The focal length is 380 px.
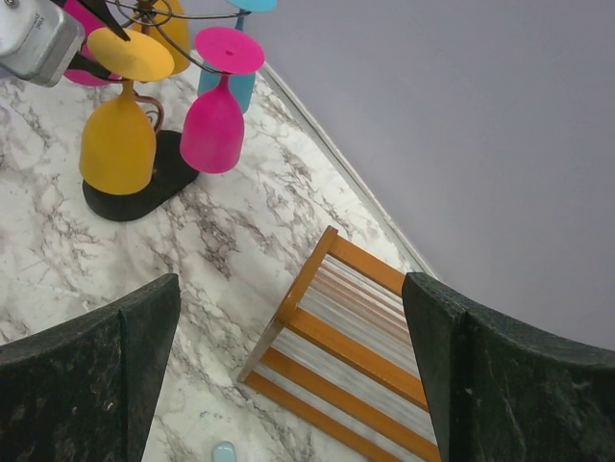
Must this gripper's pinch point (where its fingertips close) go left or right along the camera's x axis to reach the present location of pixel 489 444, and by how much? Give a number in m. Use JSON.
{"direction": "right", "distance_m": 0.047}

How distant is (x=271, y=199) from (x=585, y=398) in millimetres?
691

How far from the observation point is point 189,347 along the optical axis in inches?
21.83

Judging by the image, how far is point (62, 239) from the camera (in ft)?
1.909

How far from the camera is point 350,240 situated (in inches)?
28.98

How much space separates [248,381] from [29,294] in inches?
13.18

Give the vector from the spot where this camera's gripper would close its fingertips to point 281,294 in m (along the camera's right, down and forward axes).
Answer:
(-0.041, 0.085, 0.489)

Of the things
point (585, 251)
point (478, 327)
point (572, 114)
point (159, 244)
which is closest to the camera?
point (478, 327)

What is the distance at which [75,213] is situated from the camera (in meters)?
0.608

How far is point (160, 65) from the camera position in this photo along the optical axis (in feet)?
1.203

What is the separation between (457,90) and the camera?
0.583 m

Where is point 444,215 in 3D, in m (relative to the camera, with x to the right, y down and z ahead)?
(0.247, -0.032, 0.691)

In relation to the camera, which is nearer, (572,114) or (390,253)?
(572,114)

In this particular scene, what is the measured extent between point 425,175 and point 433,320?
24.29 inches

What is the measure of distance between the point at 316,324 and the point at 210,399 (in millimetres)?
303

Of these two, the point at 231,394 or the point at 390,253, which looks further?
the point at 390,253

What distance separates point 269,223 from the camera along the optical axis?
0.701 meters

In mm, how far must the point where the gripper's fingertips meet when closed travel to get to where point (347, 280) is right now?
211

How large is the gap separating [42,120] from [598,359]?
0.842 meters

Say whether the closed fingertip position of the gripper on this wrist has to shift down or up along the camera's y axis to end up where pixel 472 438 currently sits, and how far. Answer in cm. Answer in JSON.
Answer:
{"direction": "down", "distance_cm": 3.2}

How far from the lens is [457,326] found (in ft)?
0.322

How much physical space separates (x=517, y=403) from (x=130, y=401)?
0.315ft

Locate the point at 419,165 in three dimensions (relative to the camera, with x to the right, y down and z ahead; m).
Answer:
(0.202, -0.124, 0.695)

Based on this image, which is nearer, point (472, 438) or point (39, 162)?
point (472, 438)

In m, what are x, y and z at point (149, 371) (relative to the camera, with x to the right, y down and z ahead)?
(-0.050, 0.043, 0.117)

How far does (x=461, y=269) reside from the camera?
70.8 cm

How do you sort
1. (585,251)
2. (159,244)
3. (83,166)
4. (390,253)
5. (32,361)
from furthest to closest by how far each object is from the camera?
(390,253)
(159,244)
(585,251)
(83,166)
(32,361)
